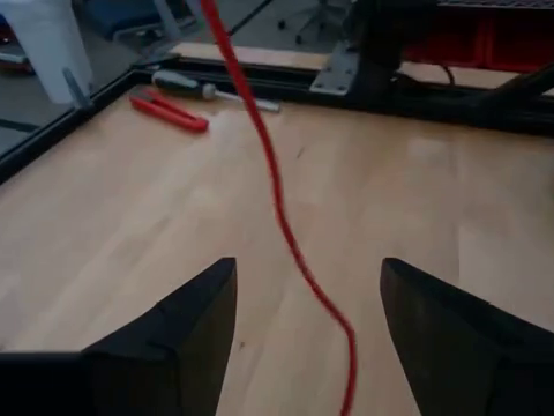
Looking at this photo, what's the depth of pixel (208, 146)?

45.0 cm

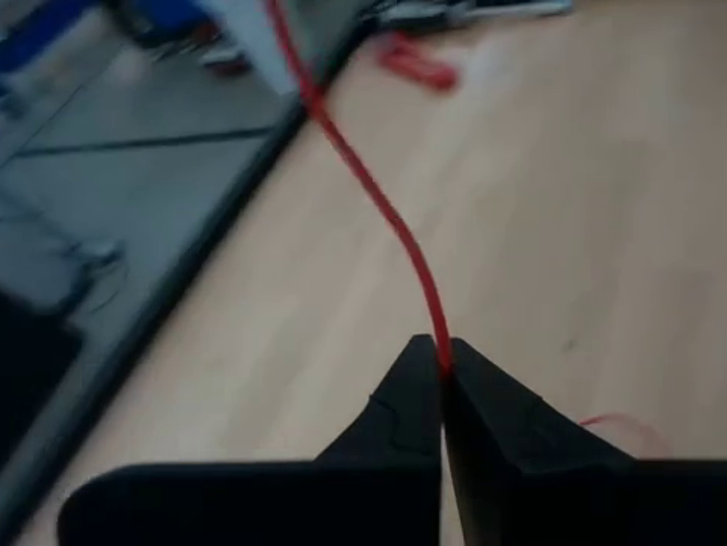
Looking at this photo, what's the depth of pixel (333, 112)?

51.5 cm

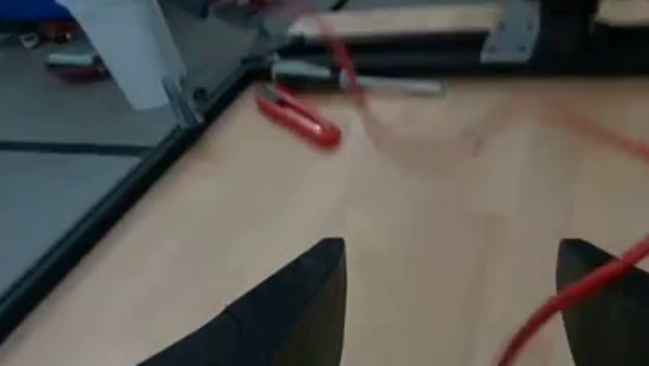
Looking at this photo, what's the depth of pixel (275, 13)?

207.4 cm

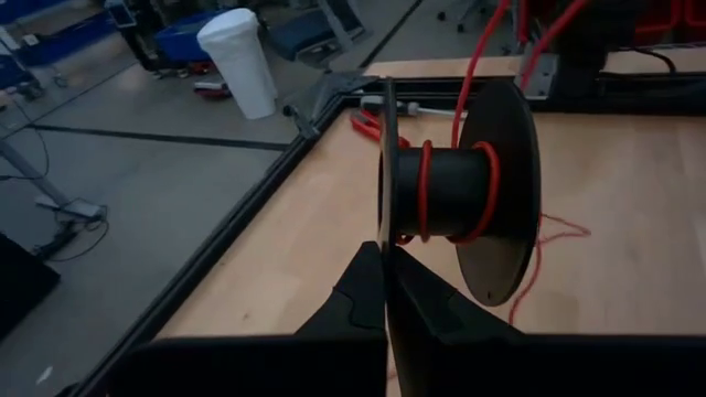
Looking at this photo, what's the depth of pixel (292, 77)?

282.3 cm

